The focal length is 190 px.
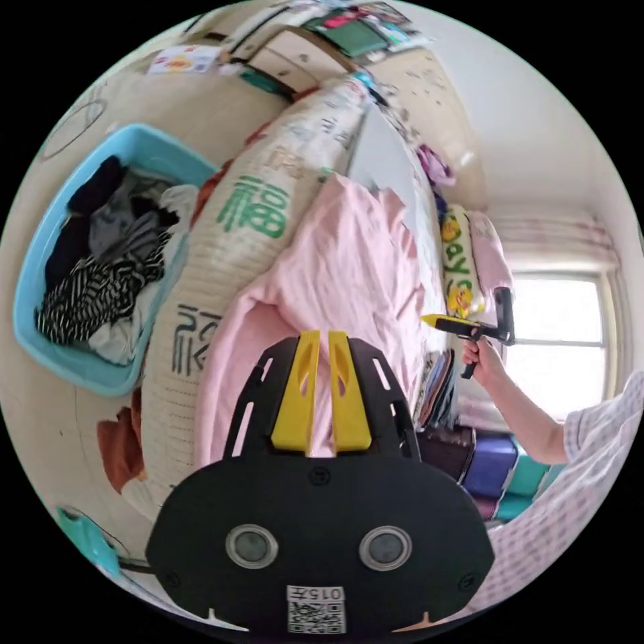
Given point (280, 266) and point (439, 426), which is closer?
point (280, 266)

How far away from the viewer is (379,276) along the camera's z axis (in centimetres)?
40.8

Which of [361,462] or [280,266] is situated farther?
[280,266]

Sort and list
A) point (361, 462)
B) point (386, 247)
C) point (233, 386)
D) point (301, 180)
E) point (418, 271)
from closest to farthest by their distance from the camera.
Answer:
point (361, 462)
point (233, 386)
point (301, 180)
point (386, 247)
point (418, 271)

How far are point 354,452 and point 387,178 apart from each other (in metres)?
0.754

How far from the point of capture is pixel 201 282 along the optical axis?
18.4cm

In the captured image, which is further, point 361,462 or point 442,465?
point 442,465

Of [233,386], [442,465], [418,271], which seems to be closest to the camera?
[233,386]

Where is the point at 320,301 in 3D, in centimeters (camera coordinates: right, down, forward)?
(-0.5, -4.2, 28.4)

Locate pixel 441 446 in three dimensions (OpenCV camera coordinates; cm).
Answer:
(82.6, 82.7, 103.0)

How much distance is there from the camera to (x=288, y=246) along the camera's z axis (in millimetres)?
254

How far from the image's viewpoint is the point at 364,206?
1.228 feet

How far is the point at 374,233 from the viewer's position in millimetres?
396

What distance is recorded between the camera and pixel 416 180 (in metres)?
0.869

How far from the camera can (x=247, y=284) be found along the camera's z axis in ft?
0.705

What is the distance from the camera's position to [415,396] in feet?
2.412

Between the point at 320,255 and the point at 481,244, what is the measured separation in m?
1.574

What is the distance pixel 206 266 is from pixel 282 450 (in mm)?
211

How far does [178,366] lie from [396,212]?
1.870 feet

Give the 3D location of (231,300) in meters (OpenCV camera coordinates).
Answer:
(-0.106, -0.033, 0.201)

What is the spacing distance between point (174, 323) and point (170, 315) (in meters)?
0.011

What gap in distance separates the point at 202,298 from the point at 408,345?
21.61 inches

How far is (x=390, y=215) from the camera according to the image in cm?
43.4
